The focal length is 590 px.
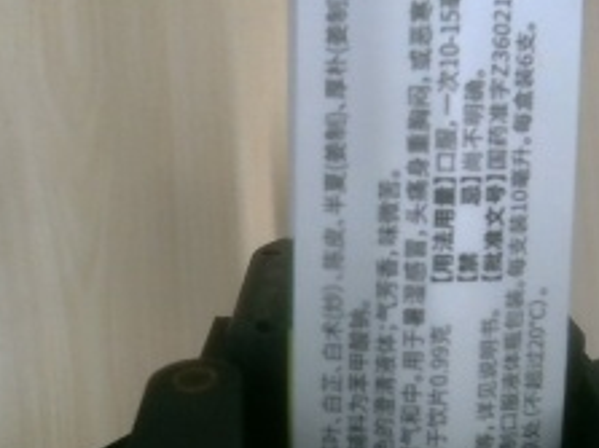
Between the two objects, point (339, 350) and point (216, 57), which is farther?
point (216, 57)

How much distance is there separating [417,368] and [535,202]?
0.02 meters

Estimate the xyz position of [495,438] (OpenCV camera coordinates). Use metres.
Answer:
(0.023, 0.025, 0.067)

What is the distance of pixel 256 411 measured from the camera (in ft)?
0.26

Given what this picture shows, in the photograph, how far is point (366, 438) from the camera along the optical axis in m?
0.07

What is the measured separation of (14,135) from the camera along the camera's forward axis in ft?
0.97

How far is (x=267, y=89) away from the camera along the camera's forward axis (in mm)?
304

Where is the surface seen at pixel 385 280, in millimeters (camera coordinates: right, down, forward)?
(10, 6, 65)

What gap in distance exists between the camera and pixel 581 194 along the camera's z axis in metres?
0.32

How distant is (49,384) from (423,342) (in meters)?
0.28

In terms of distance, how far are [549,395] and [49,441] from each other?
297mm

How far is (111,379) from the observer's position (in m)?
0.30

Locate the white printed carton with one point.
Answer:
[436, 215]

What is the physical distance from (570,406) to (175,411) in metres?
0.05

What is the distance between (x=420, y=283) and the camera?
2.53 inches

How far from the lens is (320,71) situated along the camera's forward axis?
6.3 cm

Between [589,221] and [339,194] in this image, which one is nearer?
[339,194]
